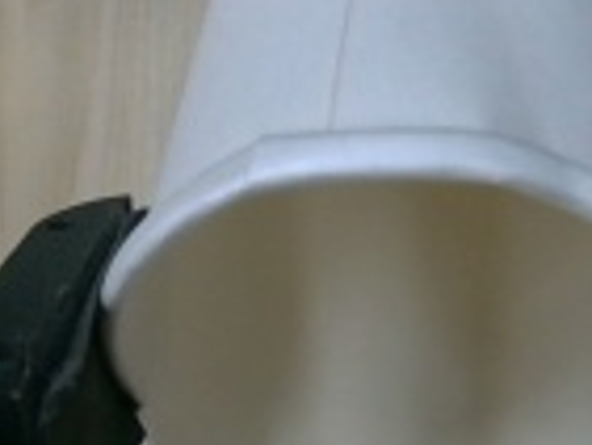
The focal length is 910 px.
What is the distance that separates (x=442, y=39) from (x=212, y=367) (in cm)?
3.5

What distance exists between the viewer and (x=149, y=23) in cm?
22.7

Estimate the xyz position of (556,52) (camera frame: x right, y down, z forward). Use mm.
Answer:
(21, -14, 73)

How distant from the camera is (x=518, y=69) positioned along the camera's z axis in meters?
0.070

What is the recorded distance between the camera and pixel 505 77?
70 mm

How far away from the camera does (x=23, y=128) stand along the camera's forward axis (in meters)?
0.233

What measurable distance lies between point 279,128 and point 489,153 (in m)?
0.016

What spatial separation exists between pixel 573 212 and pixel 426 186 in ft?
0.036

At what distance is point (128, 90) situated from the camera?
22.5 cm

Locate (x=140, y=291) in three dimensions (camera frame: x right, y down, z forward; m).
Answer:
(-0.013, 0.006, 0.076)

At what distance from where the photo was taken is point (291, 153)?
0.217 ft

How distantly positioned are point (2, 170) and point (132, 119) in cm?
3.8

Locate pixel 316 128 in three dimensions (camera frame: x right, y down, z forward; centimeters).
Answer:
(0.2, -0.7, 6.8)

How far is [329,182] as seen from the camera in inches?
2.61

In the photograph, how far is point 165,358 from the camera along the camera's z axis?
8.2cm

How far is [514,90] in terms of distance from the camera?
69mm
